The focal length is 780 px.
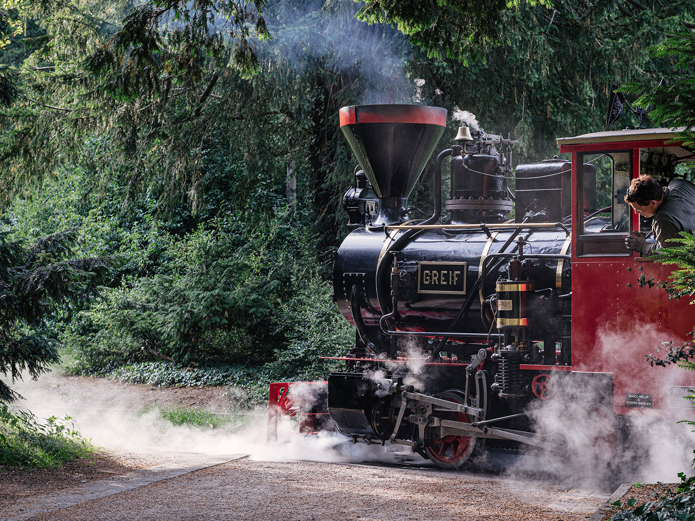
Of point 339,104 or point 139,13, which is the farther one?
point 339,104

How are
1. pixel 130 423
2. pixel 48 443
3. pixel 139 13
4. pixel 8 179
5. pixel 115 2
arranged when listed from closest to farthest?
pixel 139 13, pixel 48 443, pixel 130 423, pixel 8 179, pixel 115 2

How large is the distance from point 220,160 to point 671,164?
37.6 feet

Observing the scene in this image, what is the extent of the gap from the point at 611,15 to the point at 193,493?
1142 centimetres

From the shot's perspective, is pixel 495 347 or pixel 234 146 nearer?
pixel 495 347

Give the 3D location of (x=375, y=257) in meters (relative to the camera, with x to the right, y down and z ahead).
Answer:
(0.29, -0.03, 8.18)

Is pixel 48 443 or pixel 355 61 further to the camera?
pixel 355 61

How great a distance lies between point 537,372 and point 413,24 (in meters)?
3.24

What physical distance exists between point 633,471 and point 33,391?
38.4 feet

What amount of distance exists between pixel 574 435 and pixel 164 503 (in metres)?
3.28

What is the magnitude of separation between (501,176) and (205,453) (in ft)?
14.5

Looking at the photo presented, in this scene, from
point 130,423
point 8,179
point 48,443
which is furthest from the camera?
point 8,179

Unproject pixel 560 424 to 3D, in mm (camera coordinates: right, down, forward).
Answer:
(1767, 1363, 6454)

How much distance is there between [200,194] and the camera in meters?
13.6

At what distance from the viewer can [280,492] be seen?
621cm

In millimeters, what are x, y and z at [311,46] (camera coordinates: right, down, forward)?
(-597, -3512, 12860)

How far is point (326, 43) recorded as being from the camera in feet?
42.1

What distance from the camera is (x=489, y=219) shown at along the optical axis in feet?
26.6

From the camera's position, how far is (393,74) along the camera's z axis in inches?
501

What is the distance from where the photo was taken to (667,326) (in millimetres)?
5757

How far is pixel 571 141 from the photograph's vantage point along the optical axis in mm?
6115

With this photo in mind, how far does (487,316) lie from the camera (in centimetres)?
734

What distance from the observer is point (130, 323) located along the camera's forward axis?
15136 mm
